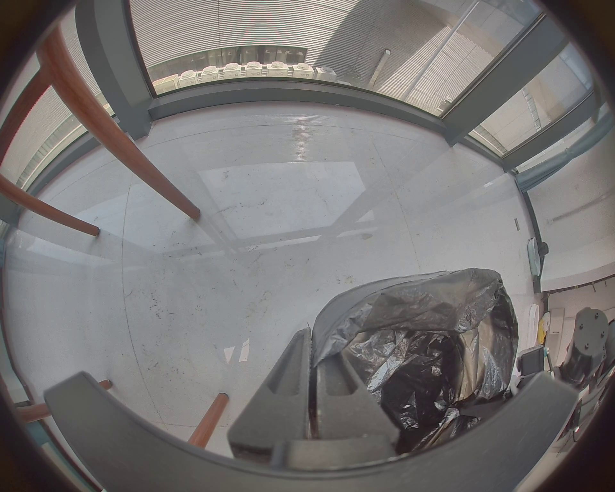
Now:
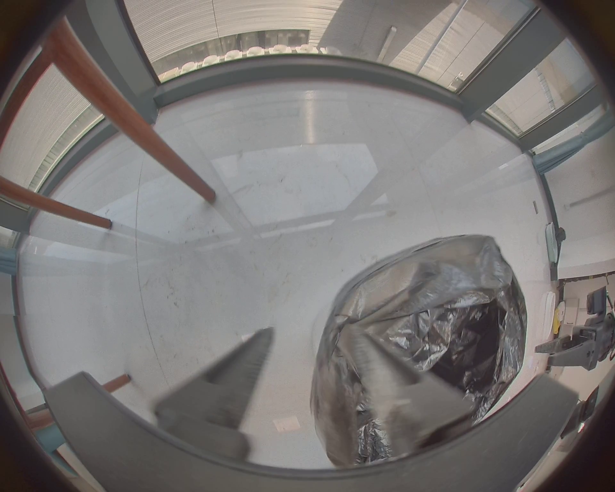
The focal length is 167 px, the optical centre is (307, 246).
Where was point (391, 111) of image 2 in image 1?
[375, 137]
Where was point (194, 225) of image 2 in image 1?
[179, 240]
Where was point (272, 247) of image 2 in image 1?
[251, 266]
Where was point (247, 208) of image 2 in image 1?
[230, 228]
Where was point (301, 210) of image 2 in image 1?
[281, 232]
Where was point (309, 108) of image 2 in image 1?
[295, 132]
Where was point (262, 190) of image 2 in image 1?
[245, 211]
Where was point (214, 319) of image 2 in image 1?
[194, 331]
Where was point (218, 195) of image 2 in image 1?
[203, 215]
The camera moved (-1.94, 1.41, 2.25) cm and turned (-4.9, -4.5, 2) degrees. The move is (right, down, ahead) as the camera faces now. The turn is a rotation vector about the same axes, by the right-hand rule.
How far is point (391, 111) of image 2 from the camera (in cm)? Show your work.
Match in image 1: (375, 137)
Lens distortion: too large to triangulate
Estimated depth: about 44.2 cm
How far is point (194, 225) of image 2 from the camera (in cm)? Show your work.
Match in image 1: (179, 240)
Lens distortion: too large to triangulate
Estimated depth: about 31.9 cm
